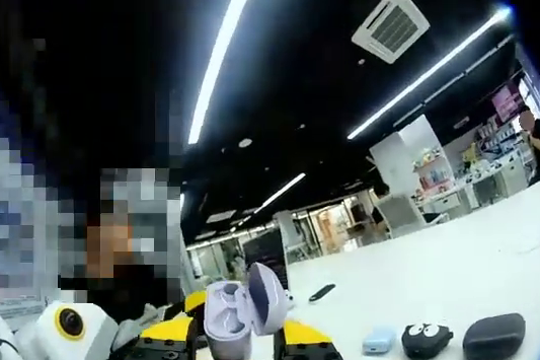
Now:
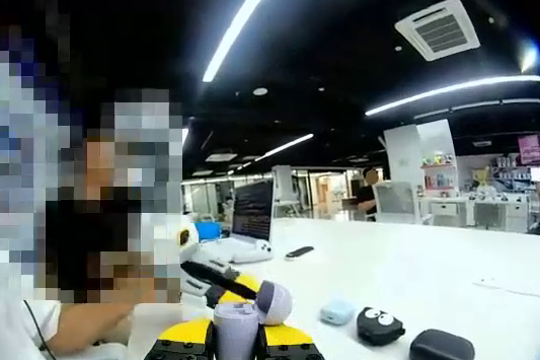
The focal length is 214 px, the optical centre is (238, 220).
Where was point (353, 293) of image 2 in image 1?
[388, 315]
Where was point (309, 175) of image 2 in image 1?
[309, 215]
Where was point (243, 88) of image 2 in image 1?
[228, 143]
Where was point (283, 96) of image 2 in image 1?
[267, 142]
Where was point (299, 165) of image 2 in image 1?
[297, 207]
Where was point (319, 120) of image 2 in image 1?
[307, 156]
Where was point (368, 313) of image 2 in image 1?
[411, 331]
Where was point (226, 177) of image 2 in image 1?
[229, 235]
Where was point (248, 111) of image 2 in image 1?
[237, 164]
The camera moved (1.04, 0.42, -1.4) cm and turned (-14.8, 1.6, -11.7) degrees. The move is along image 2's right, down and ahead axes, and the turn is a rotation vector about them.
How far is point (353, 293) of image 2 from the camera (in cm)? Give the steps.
Match in image 1: (388, 315)
Lens distortion: too large to triangulate
Depth by eye ≈ 35.0 cm
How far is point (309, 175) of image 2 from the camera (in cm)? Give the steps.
Match in image 1: (309, 215)
Lens distortion: small
With the camera's turn undone = (309, 215) rotated by (14.8, -1.6, 11.7) degrees = (310, 173)
Parallax in y = 173 − 175 = -2 px, too small to triangulate
Depth by eye ≈ 516.2 cm
